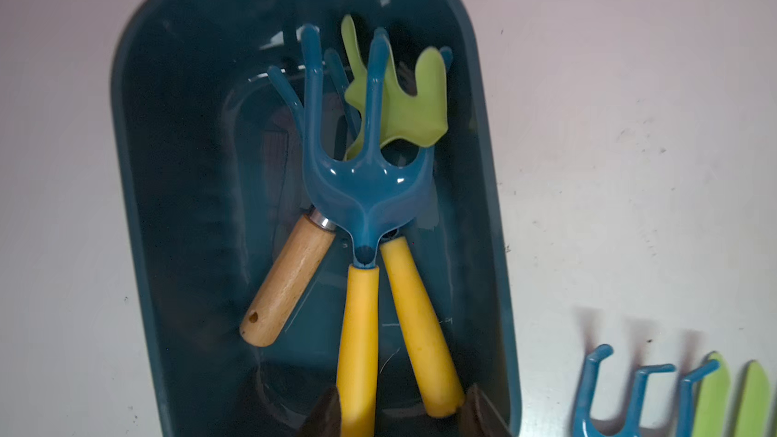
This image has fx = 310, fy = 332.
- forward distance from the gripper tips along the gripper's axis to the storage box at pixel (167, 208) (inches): 3.1
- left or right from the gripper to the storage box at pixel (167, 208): left
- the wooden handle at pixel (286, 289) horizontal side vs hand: left
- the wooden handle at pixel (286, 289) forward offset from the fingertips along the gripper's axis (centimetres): 9.1
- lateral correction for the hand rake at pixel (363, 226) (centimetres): 2.0 left
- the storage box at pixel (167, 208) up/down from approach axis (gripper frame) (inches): 1.1 up
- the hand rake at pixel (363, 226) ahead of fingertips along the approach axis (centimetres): 8.8
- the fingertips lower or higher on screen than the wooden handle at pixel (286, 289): lower
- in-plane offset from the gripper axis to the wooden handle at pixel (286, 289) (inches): 2.7 left, then 1.0 down
